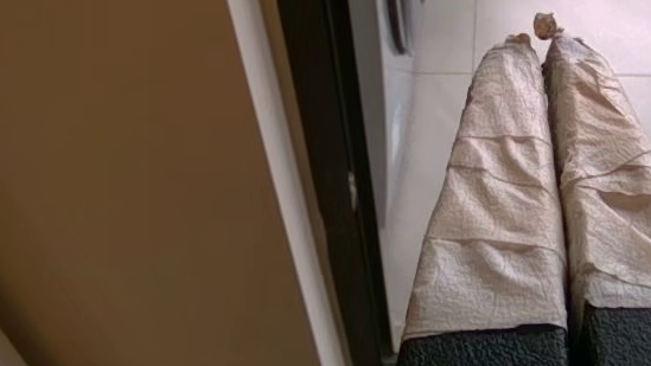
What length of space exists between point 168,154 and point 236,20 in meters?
0.141

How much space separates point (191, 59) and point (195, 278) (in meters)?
0.258

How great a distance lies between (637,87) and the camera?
53.34 inches

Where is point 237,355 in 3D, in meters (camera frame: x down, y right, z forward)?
(0.176, -0.085, 0.842)

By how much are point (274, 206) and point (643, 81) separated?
95.3 cm

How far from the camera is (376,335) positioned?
970 millimetres

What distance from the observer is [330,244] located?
0.845m

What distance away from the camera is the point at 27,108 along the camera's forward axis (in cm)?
61.2

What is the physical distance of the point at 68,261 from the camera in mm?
744

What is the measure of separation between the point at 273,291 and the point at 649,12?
109.5cm

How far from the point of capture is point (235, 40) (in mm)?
551

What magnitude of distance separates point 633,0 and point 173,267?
1.174m

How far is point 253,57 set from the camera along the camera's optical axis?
58.9 cm

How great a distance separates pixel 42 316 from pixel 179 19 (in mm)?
397

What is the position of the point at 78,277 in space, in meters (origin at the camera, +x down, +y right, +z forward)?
(0.083, -0.217, 0.761)

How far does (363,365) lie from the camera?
3.308ft

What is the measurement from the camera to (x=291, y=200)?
2.343ft

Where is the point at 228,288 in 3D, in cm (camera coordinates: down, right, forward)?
(9.6, -8.6, 75.9)
